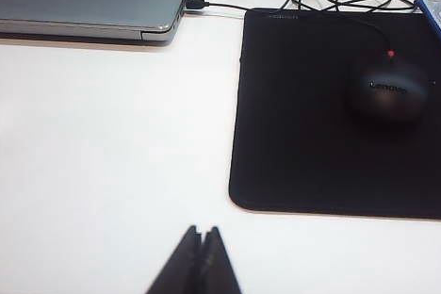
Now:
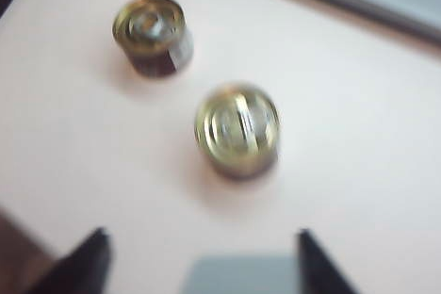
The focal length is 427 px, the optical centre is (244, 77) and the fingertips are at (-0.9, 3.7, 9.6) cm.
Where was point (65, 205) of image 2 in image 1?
out of view
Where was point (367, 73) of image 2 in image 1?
[75, 67]
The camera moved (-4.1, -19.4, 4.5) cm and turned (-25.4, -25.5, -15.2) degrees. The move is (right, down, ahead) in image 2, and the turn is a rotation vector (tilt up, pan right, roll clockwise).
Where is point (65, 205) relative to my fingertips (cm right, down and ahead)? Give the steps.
In image 1: out of view, so can't triangulate
Depth ≈ 29.0 cm
Right of the camera = (x - centre x) · depth / focal length = (65 - 244) · 29.0 / 427 = -12.2 cm
Down from the camera = (y - centre y) · depth / focal length = (205 - 77) · 29.0 / 427 = 8.7 cm
From the fingertips = (right, down, depth) - fingertips = (-12.2, 8.7, 29.0) - (-0.9, 3.7, 9.6) = (-11.3, 5.0, 19.4) cm
Is that point where the fingertips would close? no
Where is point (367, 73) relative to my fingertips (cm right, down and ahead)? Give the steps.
In image 1: (75, 67)
Lens distortion: small
Without the rotation = (75, 67) rotated by (25.4, 25.5, 15.2) degrees = (302, -154)
Shift in y = -154 - 73 = -227 px
Pixels from centre = -154 - 77 = -231 px
Depth = (focal length · move down - pixels from centre · move ahead) / shift = (427 · (-19.4) - (-231) · 4.5) / (-227) = (-8283.8 - (-1039.5)) / (-227) = -7244.3 / (-227) = 31.9 cm
Right of the camera = (x - centre x) · depth / focal length = (367 - 244) · 31.9 / 427 = 9.2 cm
Down from the camera = (y - centre y) · depth / focal length = (73 - 77) · 31.9 / 427 = -0.3 cm
From the fingertips = (right, down, depth) - fingertips = (9.2, -0.3, 31.9) - (-0.9, 3.7, 9.6) = (10.1, -4.0, 22.3) cm
Is that point where the fingertips would close? no
